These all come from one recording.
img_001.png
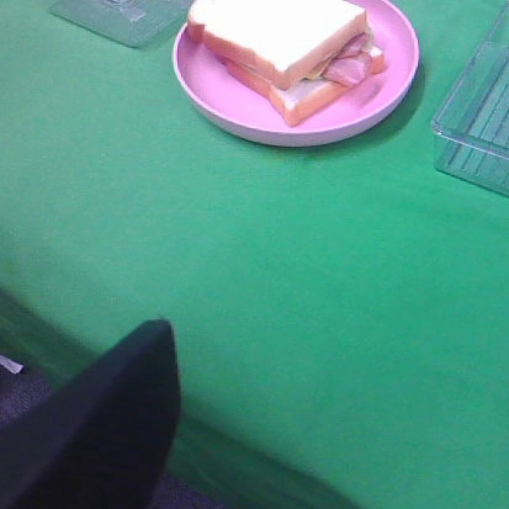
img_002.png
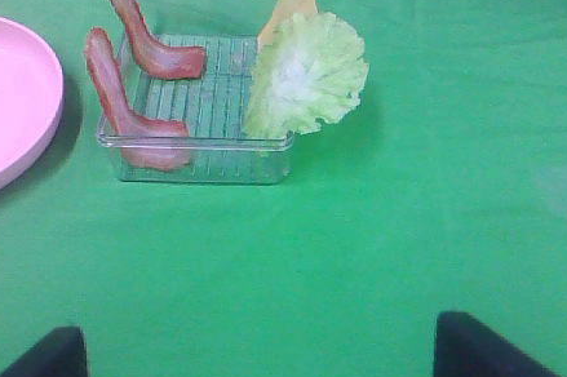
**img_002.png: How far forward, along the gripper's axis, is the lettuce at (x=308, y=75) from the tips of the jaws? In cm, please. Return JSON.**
{"result_cm": 34.4}

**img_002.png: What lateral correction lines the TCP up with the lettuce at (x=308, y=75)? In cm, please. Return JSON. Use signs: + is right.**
{"right_cm": 4.6}

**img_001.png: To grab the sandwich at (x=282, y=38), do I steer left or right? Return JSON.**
{"result": "left"}

